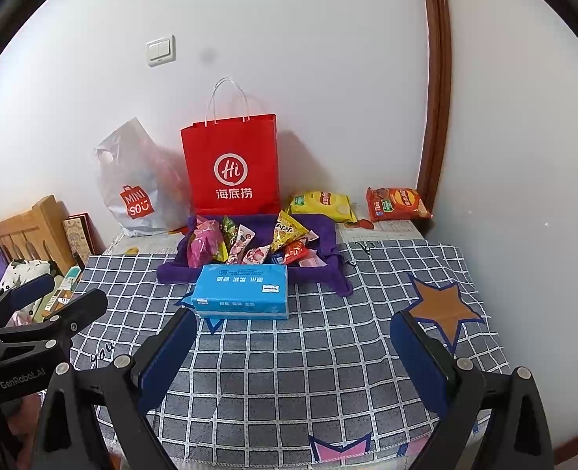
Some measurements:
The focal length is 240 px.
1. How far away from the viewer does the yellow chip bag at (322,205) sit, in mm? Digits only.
646
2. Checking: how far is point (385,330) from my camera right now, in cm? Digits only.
35.2
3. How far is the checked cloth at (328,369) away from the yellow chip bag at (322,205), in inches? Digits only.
17.2
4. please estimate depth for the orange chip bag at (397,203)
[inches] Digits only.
25.8
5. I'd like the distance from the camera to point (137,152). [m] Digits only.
0.476
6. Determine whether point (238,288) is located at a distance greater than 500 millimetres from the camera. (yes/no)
No.
